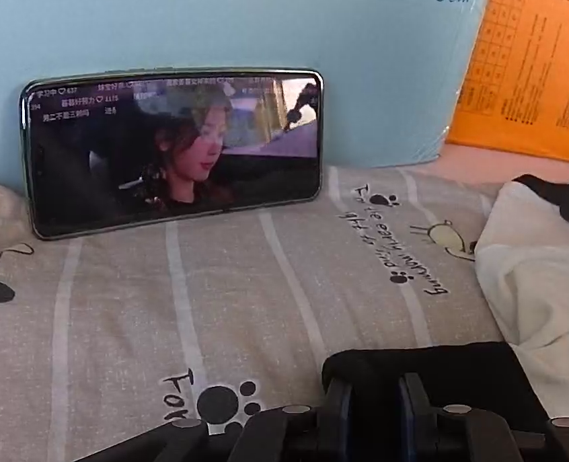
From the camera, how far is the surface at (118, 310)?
17.5cm
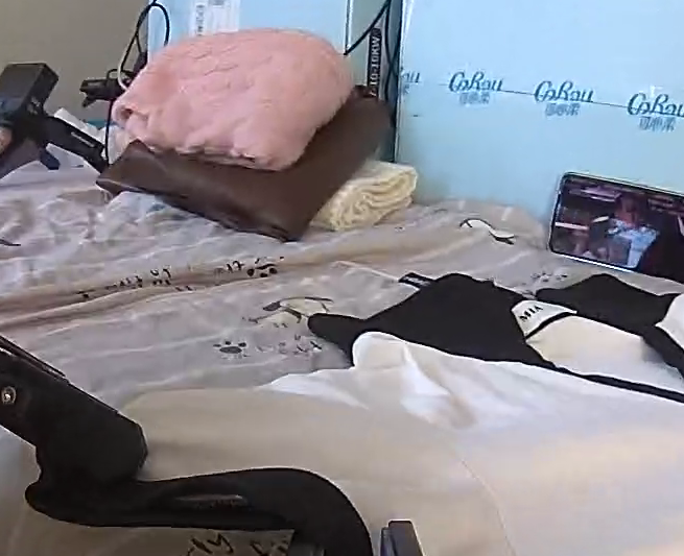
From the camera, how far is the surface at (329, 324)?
40.8cm
